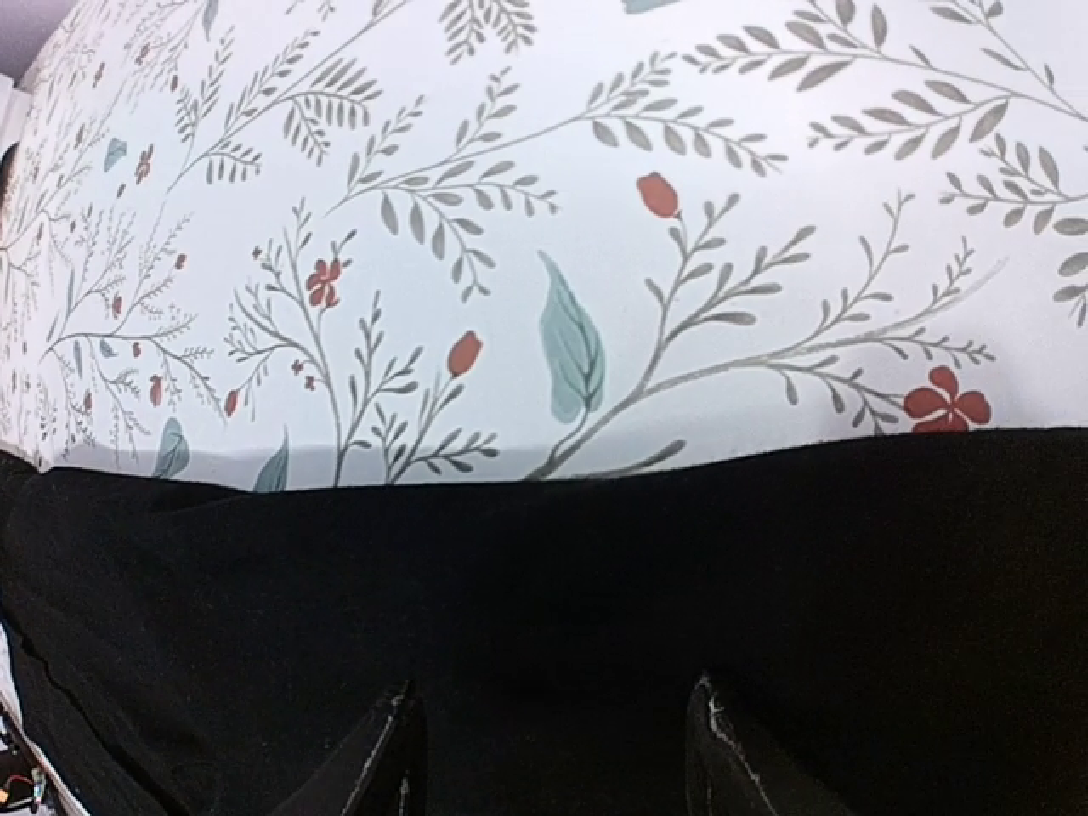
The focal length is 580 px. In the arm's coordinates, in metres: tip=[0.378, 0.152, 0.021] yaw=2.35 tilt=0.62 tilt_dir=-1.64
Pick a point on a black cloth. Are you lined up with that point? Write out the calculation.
Black cloth: at (886, 594)
Where the gripper would land, going straight down: (576, 680)
Gap right in the image ≈ 0.054 m
Gap up in the image ≈ 0.021 m
Image right, in the arm's axes = (cos(yaw), sin(yaw)) = (cos(2.35), sin(2.35)) = (-0.703, 0.711)
Image up, in the arm's axes = (-sin(yaw), cos(yaw)) = (-0.711, -0.703)
Move = gap right · image right + gap up · image up = 0.054 · (-0.703, 0.711) + 0.021 · (-0.711, -0.703) = (-0.053, 0.024) m
Target = tip + move = (0.378, 0.152) + (-0.053, 0.024) = (0.325, 0.176) m
Distance to move = √((-0.053)² + 0.024²) = 0.058 m
Lined up (within 0.02 m)? 0.058 ≥ 0.02, so no
